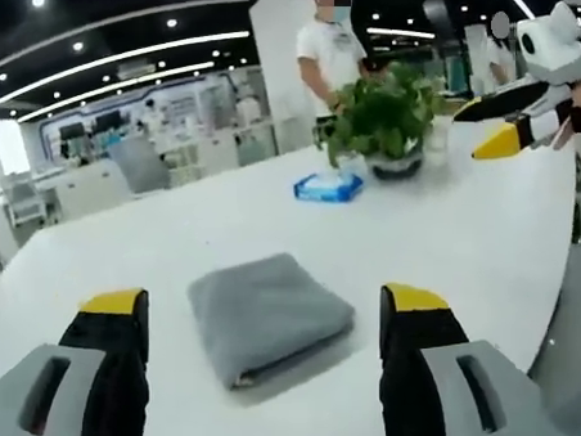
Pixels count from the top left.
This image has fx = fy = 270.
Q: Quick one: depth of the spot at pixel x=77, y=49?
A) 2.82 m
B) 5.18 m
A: A
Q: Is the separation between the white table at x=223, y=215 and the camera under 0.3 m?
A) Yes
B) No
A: B
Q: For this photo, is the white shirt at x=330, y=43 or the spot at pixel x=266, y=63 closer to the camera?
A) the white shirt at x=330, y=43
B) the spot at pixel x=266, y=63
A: A
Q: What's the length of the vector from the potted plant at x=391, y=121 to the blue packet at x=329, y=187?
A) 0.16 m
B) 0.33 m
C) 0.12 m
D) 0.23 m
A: D
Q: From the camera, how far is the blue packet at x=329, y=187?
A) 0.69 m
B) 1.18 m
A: A
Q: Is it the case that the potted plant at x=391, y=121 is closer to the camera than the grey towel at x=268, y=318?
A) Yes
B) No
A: B
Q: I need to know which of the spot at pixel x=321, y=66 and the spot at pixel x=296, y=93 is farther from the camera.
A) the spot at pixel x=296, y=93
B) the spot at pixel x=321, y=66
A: A
